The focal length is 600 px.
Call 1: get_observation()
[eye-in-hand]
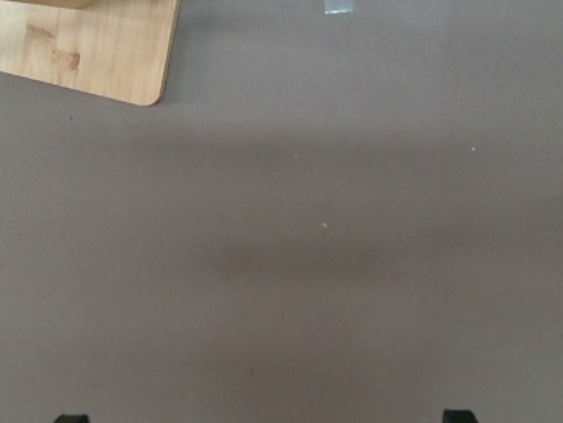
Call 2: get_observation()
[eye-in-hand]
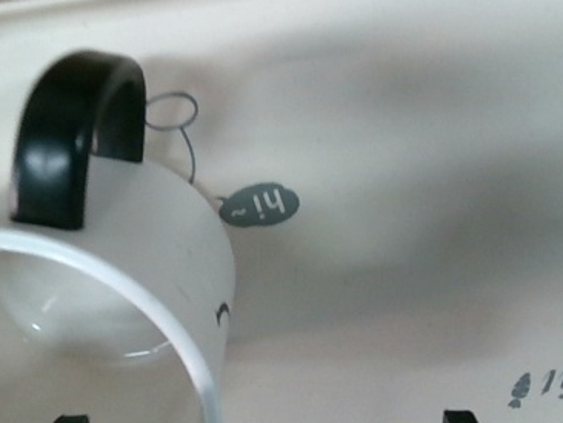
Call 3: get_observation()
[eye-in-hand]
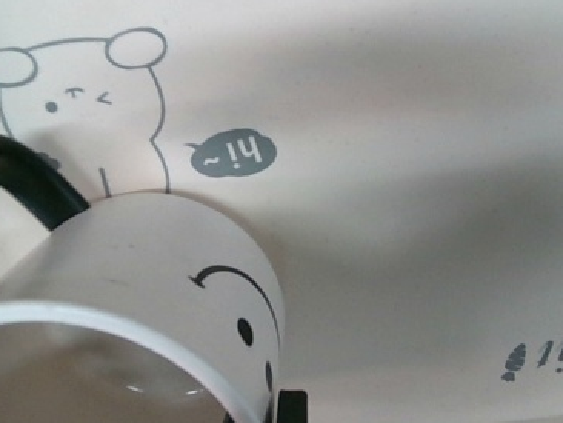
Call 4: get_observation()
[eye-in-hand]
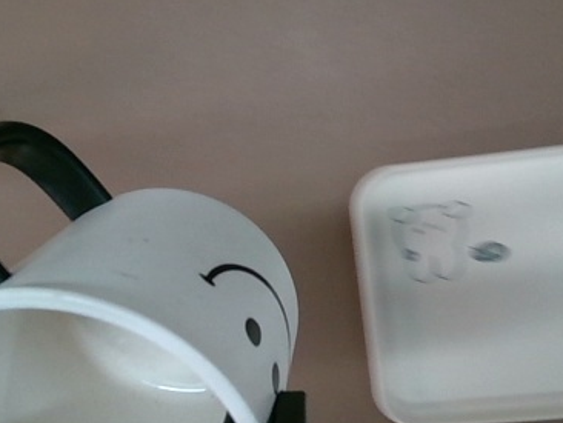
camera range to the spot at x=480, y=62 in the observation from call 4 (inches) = 17.7
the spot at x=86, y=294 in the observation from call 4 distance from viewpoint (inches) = 4.7
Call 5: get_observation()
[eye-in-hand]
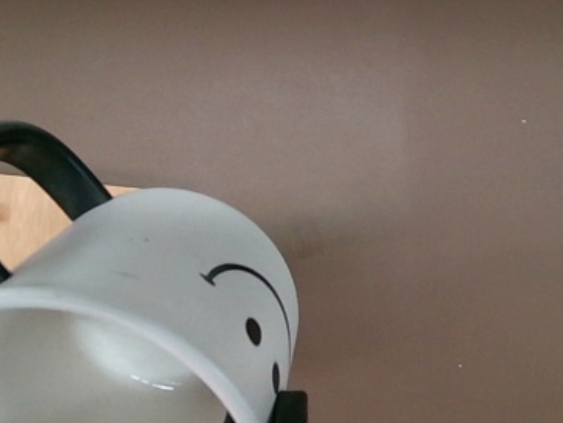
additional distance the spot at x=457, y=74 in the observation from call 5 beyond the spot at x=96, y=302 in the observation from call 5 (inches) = 15.3
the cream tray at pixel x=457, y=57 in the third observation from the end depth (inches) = 7.3
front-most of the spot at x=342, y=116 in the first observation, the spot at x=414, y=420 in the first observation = spot at x=342, y=116 in the first observation
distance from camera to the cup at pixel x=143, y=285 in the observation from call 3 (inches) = 5.5
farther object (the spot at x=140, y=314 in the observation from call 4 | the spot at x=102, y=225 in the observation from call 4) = spot at x=102, y=225 in the observation from call 4
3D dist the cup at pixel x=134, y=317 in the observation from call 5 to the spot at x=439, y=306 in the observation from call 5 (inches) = 17.1
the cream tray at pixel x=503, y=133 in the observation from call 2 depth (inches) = 8.1
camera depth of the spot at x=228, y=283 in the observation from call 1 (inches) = 22.0
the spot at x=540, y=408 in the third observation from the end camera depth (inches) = 9.3
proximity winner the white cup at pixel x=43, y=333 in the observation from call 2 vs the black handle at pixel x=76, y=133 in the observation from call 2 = black handle
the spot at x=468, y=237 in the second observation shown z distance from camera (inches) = 8.7
